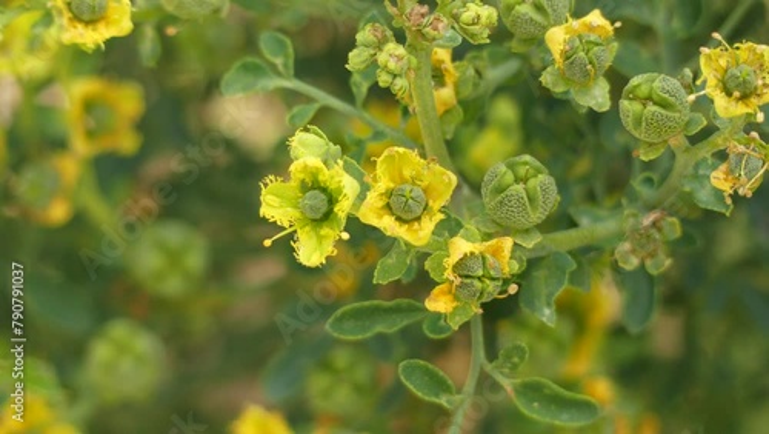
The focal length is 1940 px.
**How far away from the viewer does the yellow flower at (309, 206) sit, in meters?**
0.221 meters.

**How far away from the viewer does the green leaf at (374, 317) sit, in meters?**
0.242 meters.

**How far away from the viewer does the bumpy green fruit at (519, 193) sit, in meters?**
0.224 meters.

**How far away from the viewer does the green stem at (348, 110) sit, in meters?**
0.247 meters.

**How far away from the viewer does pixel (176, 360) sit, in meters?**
0.340 meters.

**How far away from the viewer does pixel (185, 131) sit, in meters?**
0.323 meters.

